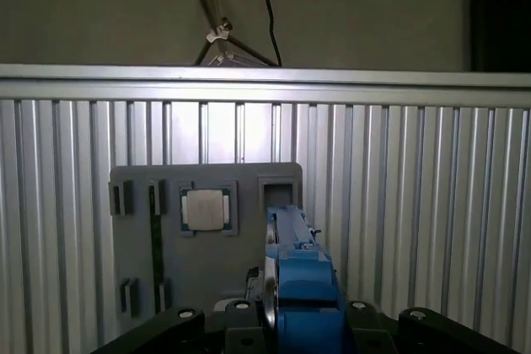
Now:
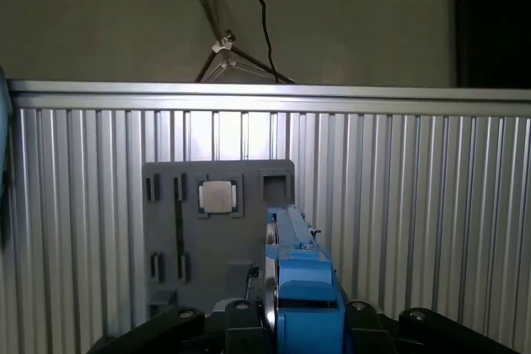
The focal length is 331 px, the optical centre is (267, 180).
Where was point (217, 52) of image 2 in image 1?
[211, 42]
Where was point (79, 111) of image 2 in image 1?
[31, 102]
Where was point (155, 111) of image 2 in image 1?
[127, 102]
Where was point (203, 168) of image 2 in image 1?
[187, 174]
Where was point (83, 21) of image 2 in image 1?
[67, 10]
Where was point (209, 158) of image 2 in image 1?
[195, 161]
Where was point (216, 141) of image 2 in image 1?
[204, 139]
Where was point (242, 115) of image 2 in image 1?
[236, 106]
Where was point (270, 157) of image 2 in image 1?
[272, 159]
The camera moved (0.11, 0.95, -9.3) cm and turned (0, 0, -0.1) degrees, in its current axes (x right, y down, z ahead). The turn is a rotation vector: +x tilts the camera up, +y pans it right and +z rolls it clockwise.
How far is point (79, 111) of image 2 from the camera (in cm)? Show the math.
Same point in image 1: (31, 102)
Lens distortion: small
With the camera's turn undone = (31, 102) rotated by (0, 0, 0.1) degrees = (31, 102)
Disparity in x = 31 - 79 = -48 px
Pixels from centre = 31 - 267 = -236 px
Depth = (focal length * move right - pixels from centre * move ahead) / disparity = (331 * 0.11 - (-236) * (-9.3)) / (-48) = (36.41 - 2194.8) / (-48) = -2158.39 / (-48) = 45.0 cm
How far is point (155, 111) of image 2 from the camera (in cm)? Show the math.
Same point in image 1: (127, 102)
Lens distortion: small
With the camera's turn undone = (127, 102) rotated by (0, 0, 0.1) degrees = (127, 102)
Disparity in x = 127 - 155 = -28 px
Pixels from centre = 127 - 267 = -140 px
Depth = (focal length * move right - pixels from centre * move ahead) / disparity = (331 * 0.11 - (-140) * (-9.3)) / (-28) = (36.41 - 1302) / (-28) = -1265.59 / (-28) = 45.2 cm
